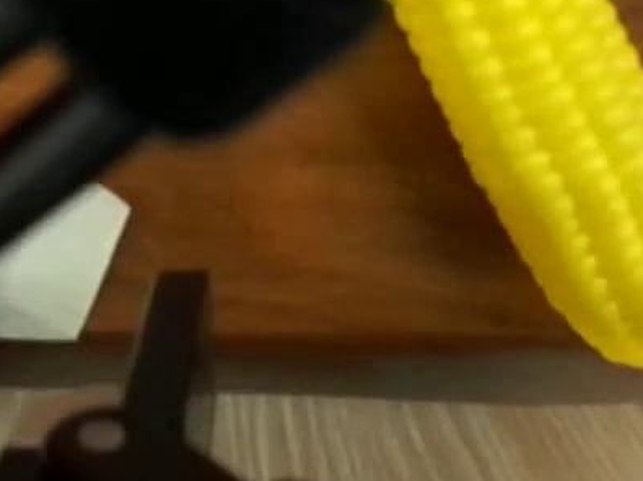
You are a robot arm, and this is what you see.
Operator: is point (267, 301) further away than 10 inches from cam
[A] No [B] Yes
Robot: [A]
Operator: How far does point (349, 455) lie from the point of view of this shot?
[A] 7.3 inches [B] 25.1 inches [C] 16.6 inches [D] 11.0 inches
Robot: [A]
Operator: I'd like the distance from the camera to point (404, 239).
[A] 21.6 inches [B] 10.8 inches [C] 7.7 inches [D] 15.3 inches
Robot: [C]
Operator: Range to point (438, 327)?
[A] 2.5 inches [B] 14.2 inches [C] 7.9 inches [D] 4.4 inches
Robot: [C]
Operator: what is distance of point (391, 135) to the camera
[A] 7.4 inches [B] 24.4 inches [C] 4.1 inches [D] 13.5 inches
Robot: [A]
Operator: What's the depth of point (238, 187) in this frame?
[A] 7.4 inches [B] 3.4 inches
Robot: [A]
Operator: I'd like to know the distance between point (404, 239) and point (438, 327).
[A] 1.4 inches [B] 2.8 inches [C] 0.7 inches [D] 5.8 inches
Robot: [C]
